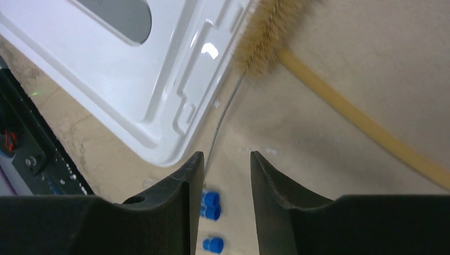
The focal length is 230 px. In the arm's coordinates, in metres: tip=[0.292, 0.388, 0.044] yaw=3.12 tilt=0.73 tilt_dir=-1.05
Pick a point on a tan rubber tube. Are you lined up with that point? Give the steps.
Tan rubber tube: pixel (433, 172)
Going straight down, the gripper lands at: (243, 141)
Gap right in the image ≈ 0.115 m
Gap up in the image ≈ -0.001 m
Image right, in the arm's axes = (cos(yaw), sin(yaw)) = (cos(3.12), sin(3.12)) = (-1.000, 0.022)
Image up, in the arm's axes = (-sin(yaw), cos(yaw)) = (-0.022, -1.000)
Move = gap right × image right + gap up × image up = 0.115 × (-1.000, 0.022) + (-0.001) × (-0.022, -1.000) = (-0.115, 0.004) m
Target = tip + move = (0.292, 0.388) + (-0.115, 0.004) = (0.177, 0.392) m
Length of the move = √((-0.115)² + 0.004²) = 0.115 m
Lined up (within 0.02 m)? 0.115 ≥ 0.02, so no
